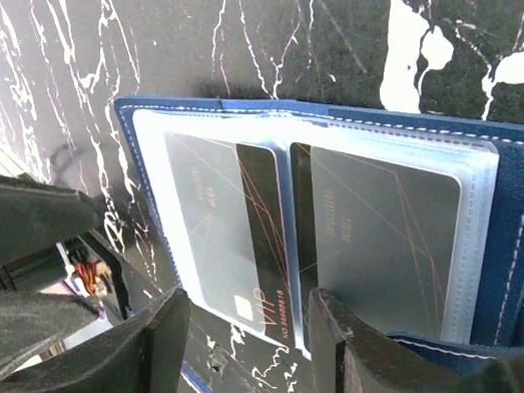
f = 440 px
Camera view: the thin credit card located at (x=375, y=206) left or right of the gripper?
right
How far is the card holder located at (x=253, y=129) laterally from where the fingertips are?
right 0.004 m
How far does the hand need to go straight ahead to be even with the card holder located at (x=253, y=129)?
about 0.034 m
